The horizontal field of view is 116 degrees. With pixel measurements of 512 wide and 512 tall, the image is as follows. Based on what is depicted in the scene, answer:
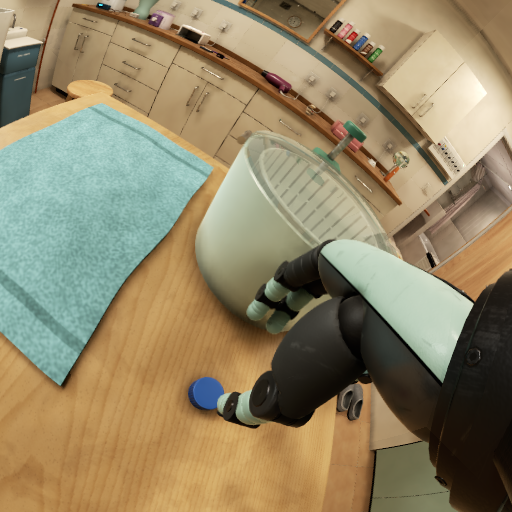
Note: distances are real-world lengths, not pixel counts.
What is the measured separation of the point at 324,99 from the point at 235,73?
0.75m

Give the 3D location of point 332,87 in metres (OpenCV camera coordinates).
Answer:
(0.563, -1.241, 1.515)

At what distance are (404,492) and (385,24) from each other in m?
2.96

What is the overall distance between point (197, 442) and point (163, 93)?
1.80 m

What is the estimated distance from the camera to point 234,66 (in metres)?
1.22

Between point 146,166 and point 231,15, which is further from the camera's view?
point 231,15

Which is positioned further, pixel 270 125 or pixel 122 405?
pixel 270 125

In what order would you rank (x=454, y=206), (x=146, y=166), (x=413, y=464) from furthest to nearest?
(x=454, y=206) > (x=413, y=464) > (x=146, y=166)

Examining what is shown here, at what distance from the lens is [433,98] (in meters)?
1.18

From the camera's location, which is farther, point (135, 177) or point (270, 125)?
point (270, 125)

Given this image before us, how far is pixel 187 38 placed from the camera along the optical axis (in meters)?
1.22

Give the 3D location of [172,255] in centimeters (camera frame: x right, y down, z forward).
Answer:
(-10.7, -0.1, 31.1)

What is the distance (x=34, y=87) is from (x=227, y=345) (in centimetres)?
267.3

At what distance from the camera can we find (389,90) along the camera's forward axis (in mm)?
1253

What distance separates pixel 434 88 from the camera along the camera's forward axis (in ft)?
3.71

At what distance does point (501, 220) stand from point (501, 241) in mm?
278

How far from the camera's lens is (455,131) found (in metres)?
1.41

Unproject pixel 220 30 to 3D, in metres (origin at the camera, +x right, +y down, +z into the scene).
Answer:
(-0.266, -1.687, 1.345)

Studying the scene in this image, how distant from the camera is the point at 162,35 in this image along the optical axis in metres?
1.07

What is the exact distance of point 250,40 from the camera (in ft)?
4.57

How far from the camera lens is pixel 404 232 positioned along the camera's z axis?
150.83 inches

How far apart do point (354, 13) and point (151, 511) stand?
2.29m

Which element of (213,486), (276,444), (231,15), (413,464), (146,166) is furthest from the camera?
(231,15)
